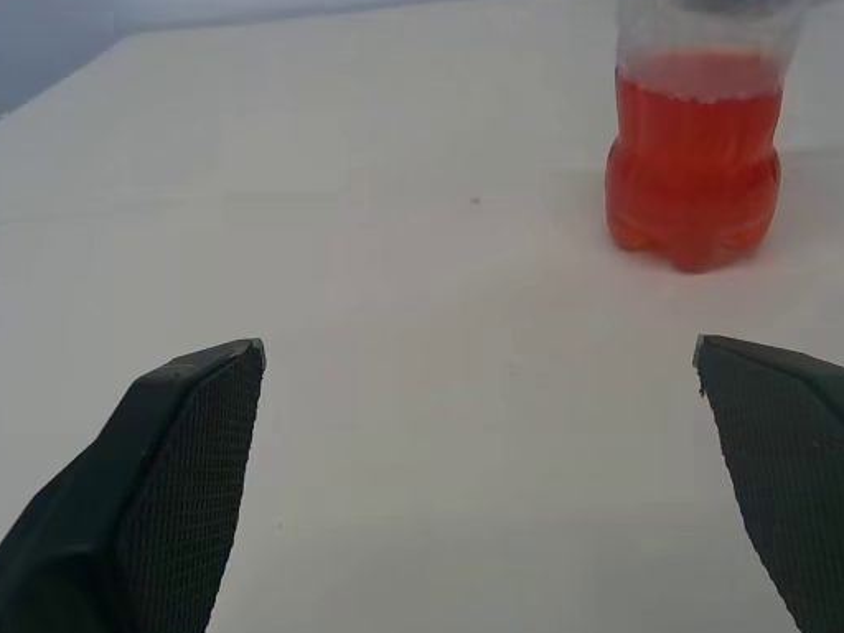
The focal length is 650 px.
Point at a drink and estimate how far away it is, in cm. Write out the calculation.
Position in the image: (691, 170)
Endpoints: (611, 158), (779, 163)
Size in pixels = sqrt((779 - 611)**2 + (163 - 158)**2) = 168 px
Physical size ~ 5.5 cm
Depth = focal length * physical size / size in pixels = 650 * 5.5 / 168 = 21.3 cm
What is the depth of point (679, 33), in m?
0.184
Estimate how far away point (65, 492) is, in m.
0.062
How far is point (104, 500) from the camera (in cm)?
6.0
